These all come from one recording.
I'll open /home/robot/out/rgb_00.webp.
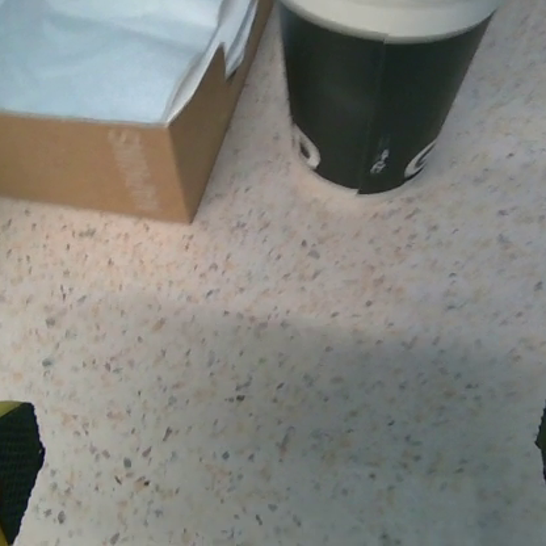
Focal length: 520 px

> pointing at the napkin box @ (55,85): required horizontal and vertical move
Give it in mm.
98 left, 33 up
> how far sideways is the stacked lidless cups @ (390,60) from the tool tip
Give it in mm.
35 right
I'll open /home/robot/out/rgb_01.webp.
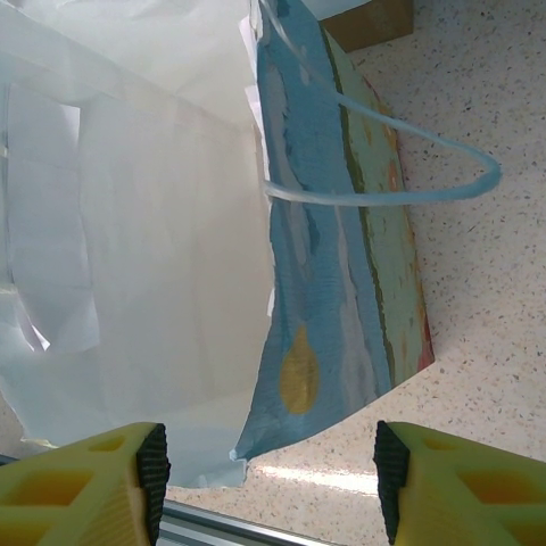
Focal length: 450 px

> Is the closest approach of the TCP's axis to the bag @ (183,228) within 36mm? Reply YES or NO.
NO
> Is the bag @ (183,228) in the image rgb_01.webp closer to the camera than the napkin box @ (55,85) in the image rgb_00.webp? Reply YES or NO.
NO
